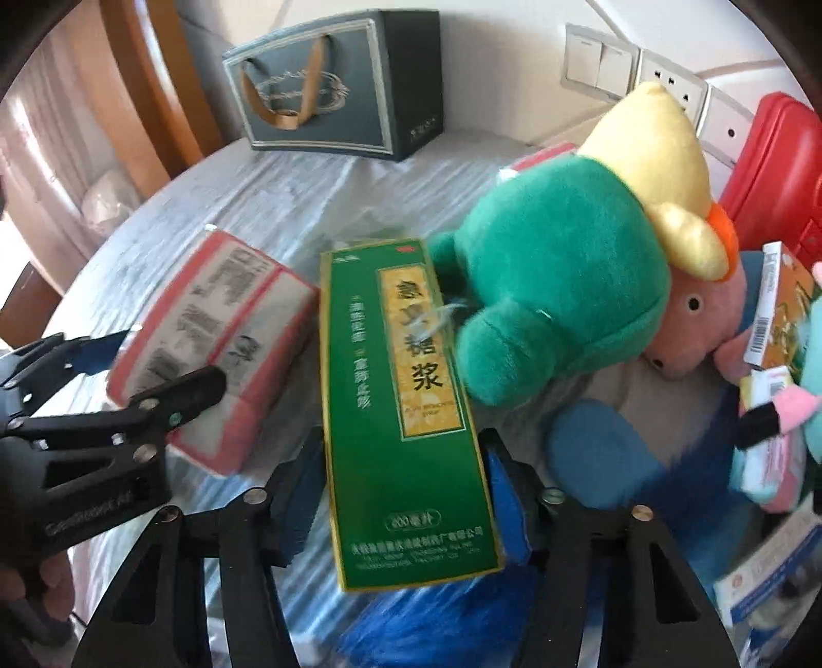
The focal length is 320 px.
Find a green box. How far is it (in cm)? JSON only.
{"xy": [406, 410], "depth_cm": 10.7}
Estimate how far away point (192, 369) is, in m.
0.117
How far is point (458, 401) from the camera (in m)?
0.107
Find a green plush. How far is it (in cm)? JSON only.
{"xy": [559, 298], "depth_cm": 10.0}
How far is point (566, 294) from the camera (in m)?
0.098
